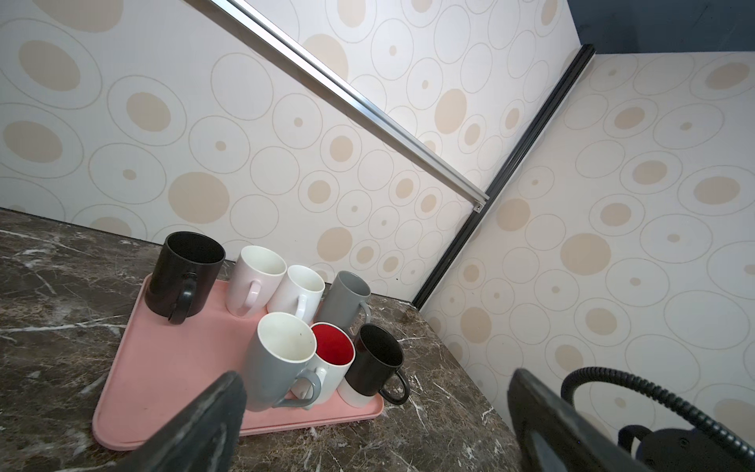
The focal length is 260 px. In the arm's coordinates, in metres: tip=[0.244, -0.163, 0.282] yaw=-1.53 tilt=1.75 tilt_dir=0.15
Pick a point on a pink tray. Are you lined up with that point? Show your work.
Pink tray: pixel (171, 359)
Spot straight below the gripper: below the picture
Gap right in the picture ~ -0.134 m
Gap up in the picture ~ 0.220 m
Picture right, in the arm's axes = (cos(yaw), sin(yaw)) = (cos(-1.53), sin(-1.53)) = (0.041, -0.999)
Picture up, in the arm's axes = (-sin(yaw), cos(yaw)) = (0.999, 0.041)
Move = gap right * picture right + gap up * picture up = -0.134 * (0.041, -0.999) + 0.220 * (0.999, 0.041) = (0.214, 0.143) m
Target = tip + move = (0.244, -0.163) + (0.214, 0.143) = (0.458, -0.020) m
Length of the move = sqrt(0.214**2 + 0.143**2) = 0.257 m
Lined up (within 0.02 m)? 0.257 >= 0.02, so no
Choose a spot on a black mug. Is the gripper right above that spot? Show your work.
Black mug: pixel (192, 279)
Spot straight below the gripper: below the picture
Gap right in the picture ~ -0.170 m
Gap up in the picture ~ 0.267 m
Picture right, in the arm's axes = (cos(yaw), sin(yaw)) = (cos(-1.53), sin(-1.53)) = (0.041, -0.999)
Picture up, in the arm's axes = (-sin(yaw), cos(yaw)) = (0.999, 0.041)
Move = gap right * picture right + gap up * picture up = -0.170 * (0.041, -0.999) + 0.267 * (0.999, 0.041) = (0.260, 0.181) m
Target = tip + move = (0.244, -0.163) + (0.260, 0.181) = (0.504, 0.018) m
Length of the move = sqrt(0.260**2 + 0.181**2) = 0.317 m
Lined up (within 0.02 m)? 0.317 >= 0.02, so no
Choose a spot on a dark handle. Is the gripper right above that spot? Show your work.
Dark handle: pixel (179, 313)
Spot straight below the gripper: below the picture
Gap right in the picture ~ -0.156 m
Gap up in the picture ~ 0.240 m
Picture right, in the arm's axes = (cos(yaw), sin(yaw)) = (cos(-1.53), sin(-1.53)) = (0.041, -0.999)
Picture up, in the arm's axes = (-sin(yaw), cos(yaw)) = (0.999, 0.041)
Move = gap right * picture right + gap up * picture up = -0.156 * (0.041, -0.999) + 0.240 * (0.999, 0.041) = (0.233, 0.166) m
Target = tip + move = (0.244, -0.163) + (0.233, 0.166) = (0.477, 0.003) m
Length of the move = sqrt(0.233**2 + 0.166**2) = 0.286 m
Lined up (within 0.02 m)? 0.286 >= 0.02, so no
